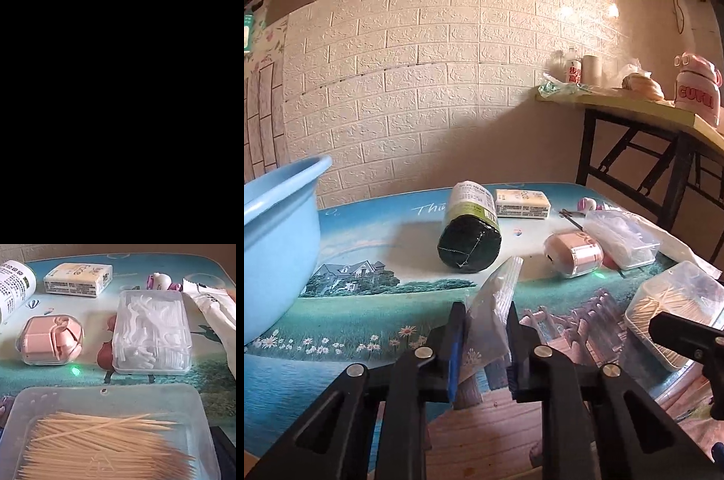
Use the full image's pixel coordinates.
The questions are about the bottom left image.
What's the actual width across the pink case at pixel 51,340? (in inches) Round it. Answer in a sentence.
Width-wise, the pink case at pixel 51,340 comes in at 2 in.
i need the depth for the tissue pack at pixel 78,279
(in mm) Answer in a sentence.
The tissue pack at pixel 78,279 has a depth from the camera of 254 mm.
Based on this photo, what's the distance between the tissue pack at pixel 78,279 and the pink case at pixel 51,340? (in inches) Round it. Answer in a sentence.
The actual distance between the tissue pack at pixel 78,279 and the pink case at pixel 51,340 is close to 4 in.
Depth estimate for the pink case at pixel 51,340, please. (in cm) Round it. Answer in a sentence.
Relative to the camera, the pink case at pixel 51,340 sits at a depth of 17 cm.
